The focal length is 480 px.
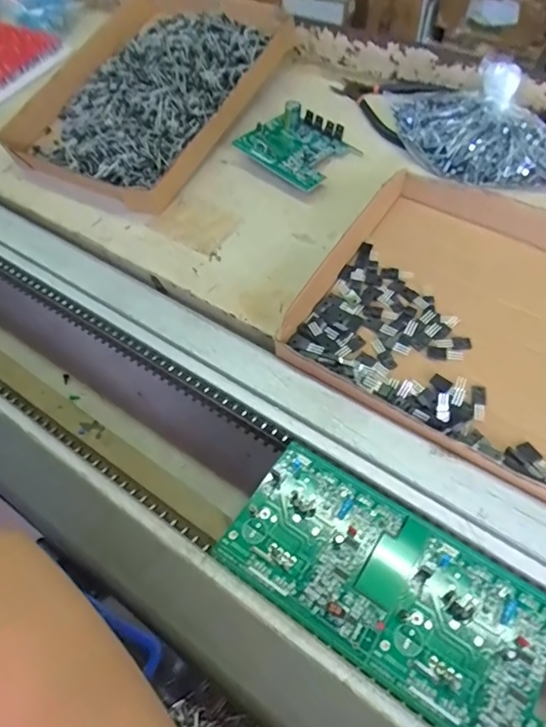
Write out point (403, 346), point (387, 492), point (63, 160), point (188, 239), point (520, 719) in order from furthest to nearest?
point (63, 160) → point (188, 239) → point (403, 346) → point (387, 492) → point (520, 719)

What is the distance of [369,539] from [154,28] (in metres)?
0.682

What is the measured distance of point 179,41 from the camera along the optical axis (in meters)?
0.597

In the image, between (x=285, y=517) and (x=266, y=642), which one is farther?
(x=285, y=517)

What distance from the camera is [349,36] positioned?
59.8cm

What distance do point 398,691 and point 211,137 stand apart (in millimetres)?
537

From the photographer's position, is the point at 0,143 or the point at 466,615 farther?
the point at 0,143

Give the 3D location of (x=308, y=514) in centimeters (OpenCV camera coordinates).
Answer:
(2.4, 10.1, 32.4)

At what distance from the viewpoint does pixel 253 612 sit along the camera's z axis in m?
0.286

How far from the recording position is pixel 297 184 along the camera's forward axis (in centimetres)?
50.1

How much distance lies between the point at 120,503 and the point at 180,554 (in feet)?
0.183

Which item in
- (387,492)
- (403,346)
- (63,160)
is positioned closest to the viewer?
(387,492)

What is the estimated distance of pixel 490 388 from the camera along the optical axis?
1.221ft

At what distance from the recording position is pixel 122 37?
2.190 feet

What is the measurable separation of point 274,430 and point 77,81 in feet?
1.945

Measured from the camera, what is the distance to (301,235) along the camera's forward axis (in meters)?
0.485

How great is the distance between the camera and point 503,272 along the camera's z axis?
424 mm

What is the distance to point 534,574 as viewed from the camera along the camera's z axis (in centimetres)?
29.5

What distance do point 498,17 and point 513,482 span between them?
2.578 m

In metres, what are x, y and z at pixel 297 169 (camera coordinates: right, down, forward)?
(0.026, -0.205, 0.507)

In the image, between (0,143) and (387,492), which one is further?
(0,143)

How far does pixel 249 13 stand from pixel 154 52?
13.1 centimetres

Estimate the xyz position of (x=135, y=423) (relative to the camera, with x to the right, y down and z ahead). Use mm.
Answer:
(-147, 64, 518)
